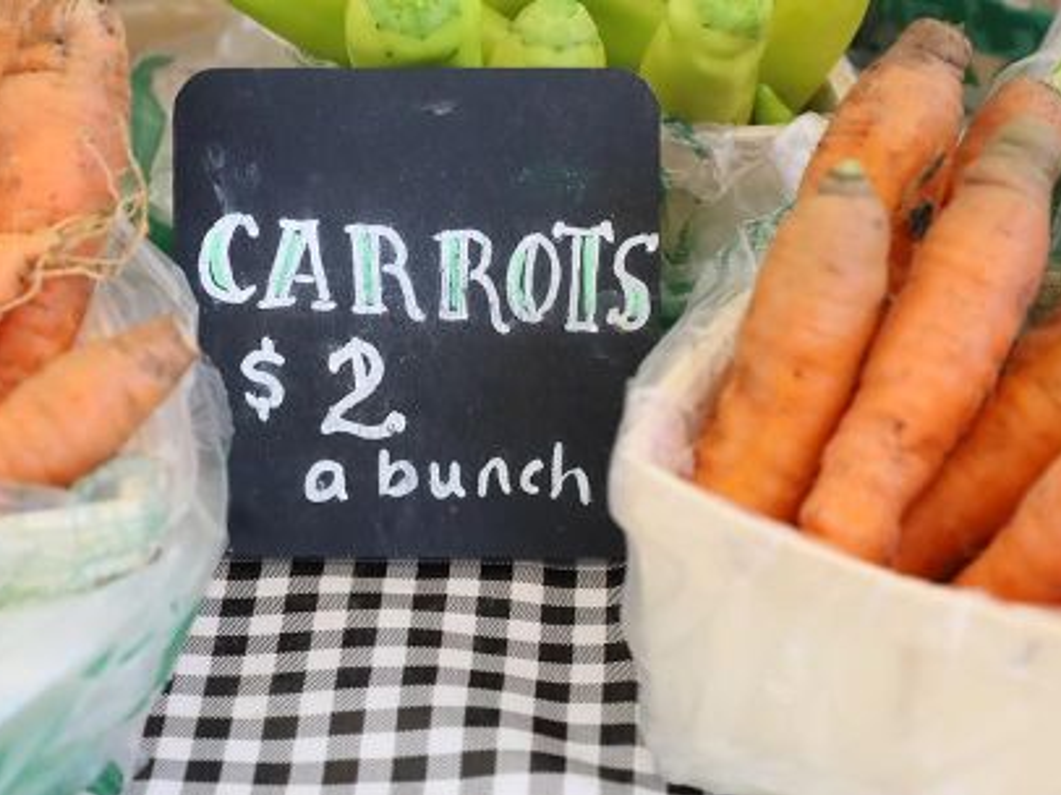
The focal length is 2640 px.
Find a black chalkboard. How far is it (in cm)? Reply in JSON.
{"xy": [422, 359], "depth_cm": 86.7}
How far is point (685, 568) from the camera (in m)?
0.732
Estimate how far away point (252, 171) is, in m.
0.864
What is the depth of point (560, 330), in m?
0.866
